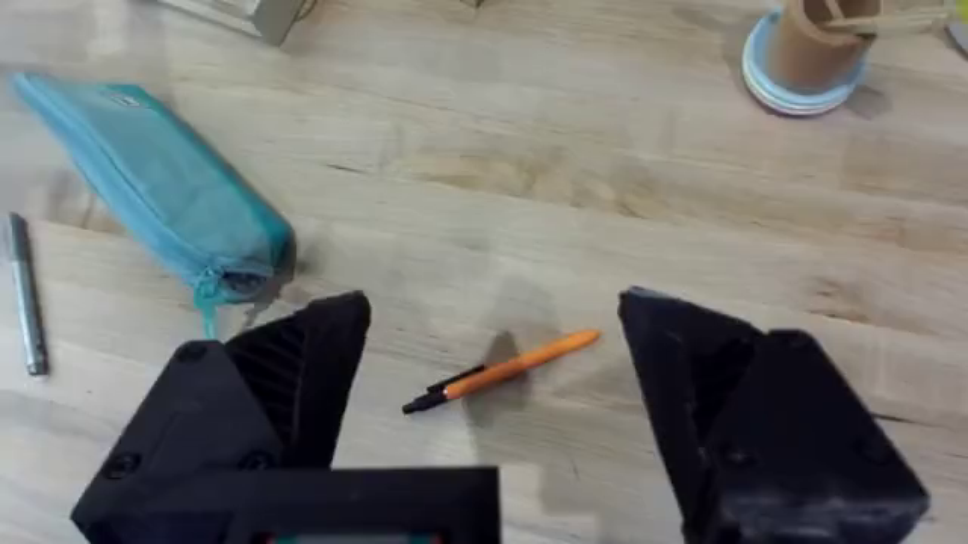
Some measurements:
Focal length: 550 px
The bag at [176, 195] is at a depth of 36cm.
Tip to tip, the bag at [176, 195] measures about 21cm.
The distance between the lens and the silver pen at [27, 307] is 44cm.
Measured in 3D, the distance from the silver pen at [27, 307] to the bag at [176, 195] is 20cm.
